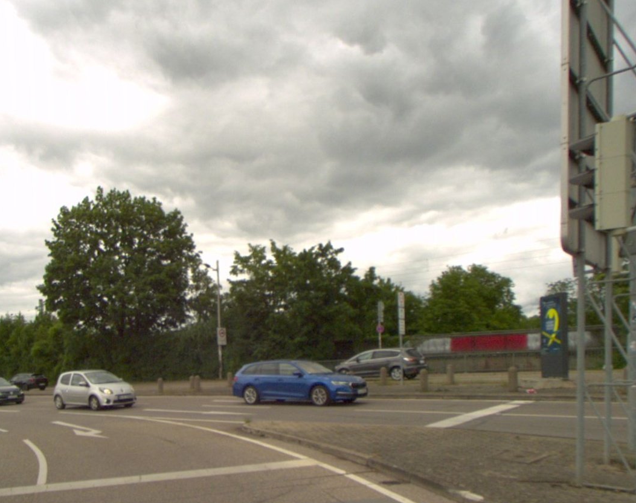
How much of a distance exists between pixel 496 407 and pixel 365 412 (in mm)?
3093

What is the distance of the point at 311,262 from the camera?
3552cm

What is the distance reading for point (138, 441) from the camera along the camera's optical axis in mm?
11076

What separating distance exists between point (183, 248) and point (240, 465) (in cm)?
3732

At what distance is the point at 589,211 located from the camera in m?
5.29

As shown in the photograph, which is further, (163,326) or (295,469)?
(163,326)

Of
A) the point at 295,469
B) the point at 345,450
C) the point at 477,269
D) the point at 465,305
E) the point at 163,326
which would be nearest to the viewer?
the point at 295,469

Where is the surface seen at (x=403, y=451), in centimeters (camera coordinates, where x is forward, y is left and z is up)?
(792, -120, -285)

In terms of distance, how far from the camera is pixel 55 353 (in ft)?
157

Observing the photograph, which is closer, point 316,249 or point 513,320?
point 316,249

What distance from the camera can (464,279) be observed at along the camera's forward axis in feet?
178

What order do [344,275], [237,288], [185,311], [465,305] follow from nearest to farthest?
[344,275] < [237,288] < [185,311] < [465,305]

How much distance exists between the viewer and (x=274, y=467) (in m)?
7.37

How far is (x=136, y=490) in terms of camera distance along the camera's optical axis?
6540 mm

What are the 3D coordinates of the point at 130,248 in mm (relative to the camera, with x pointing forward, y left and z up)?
(41672, 14657, 536)

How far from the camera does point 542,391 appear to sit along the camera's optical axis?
16.6m

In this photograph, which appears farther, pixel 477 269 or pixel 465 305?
pixel 477 269

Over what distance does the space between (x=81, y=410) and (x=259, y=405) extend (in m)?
7.06

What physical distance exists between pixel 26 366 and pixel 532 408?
4843 cm

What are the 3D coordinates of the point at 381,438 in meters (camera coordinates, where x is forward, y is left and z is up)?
(9.13, -1.01, -3.07)

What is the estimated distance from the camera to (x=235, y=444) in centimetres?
948

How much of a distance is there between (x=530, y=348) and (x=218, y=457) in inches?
1246

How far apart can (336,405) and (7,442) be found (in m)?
9.02
